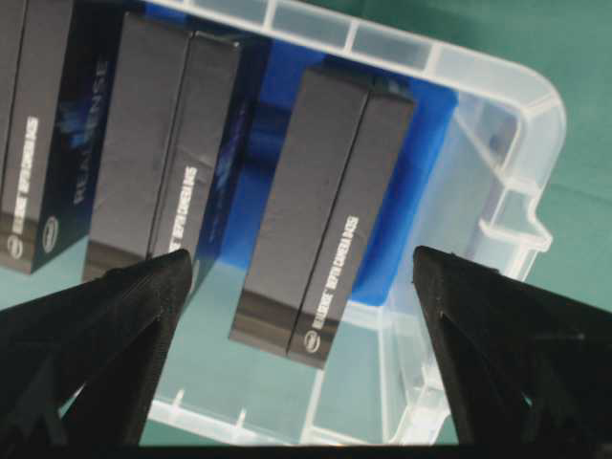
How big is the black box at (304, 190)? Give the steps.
True size ≈ 14.2 cm
Edge pixels: (259, 347), (339, 73)
Size in pixels = √((339 - 259)² + (347 - 73)²) = 285 px
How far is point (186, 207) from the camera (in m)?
0.305
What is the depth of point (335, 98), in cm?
27.6
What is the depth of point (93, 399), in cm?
12.2
